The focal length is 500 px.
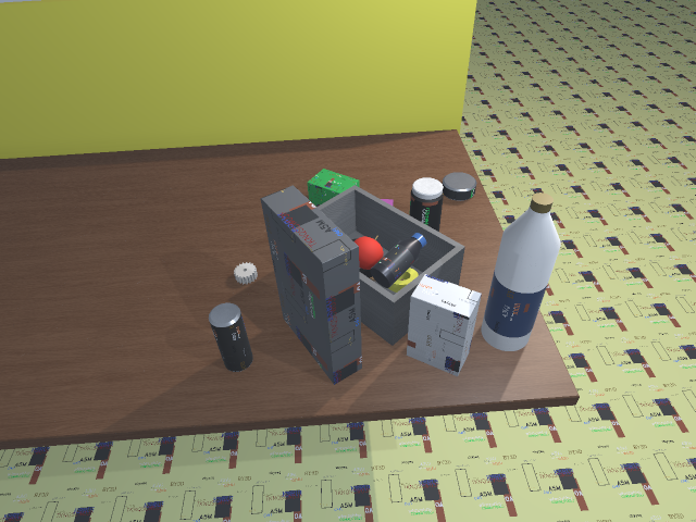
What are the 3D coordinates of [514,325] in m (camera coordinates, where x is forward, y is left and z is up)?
(0.862, -0.289, -0.112)

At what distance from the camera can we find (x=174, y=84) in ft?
4.486

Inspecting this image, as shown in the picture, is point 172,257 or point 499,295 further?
point 172,257

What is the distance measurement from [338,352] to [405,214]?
346 millimetres

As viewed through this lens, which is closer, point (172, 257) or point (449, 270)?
point (449, 270)

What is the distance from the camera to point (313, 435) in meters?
1.494

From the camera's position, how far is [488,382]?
866 millimetres

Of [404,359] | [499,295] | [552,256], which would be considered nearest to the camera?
[552,256]

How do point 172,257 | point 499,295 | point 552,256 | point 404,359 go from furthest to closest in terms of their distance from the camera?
point 172,257
point 404,359
point 499,295
point 552,256

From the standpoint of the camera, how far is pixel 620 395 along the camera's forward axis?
155.5 cm

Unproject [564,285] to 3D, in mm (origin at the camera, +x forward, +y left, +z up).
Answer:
(1905, -830, -94)

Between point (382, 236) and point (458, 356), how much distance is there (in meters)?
0.363

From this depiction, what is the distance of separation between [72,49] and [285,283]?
940 mm

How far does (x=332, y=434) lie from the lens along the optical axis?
1.495m

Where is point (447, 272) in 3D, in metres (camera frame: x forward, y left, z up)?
(0.946, -0.189, -0.022)

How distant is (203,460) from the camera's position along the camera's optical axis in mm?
1450

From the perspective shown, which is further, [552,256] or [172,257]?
[172,257]

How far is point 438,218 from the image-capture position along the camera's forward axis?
1.116 m

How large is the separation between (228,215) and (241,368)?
47.5 centimetres

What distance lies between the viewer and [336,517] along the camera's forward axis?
1323 mm

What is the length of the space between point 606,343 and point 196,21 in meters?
1.608

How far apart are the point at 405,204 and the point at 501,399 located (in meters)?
0.565

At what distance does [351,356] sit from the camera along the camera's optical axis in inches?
33.53
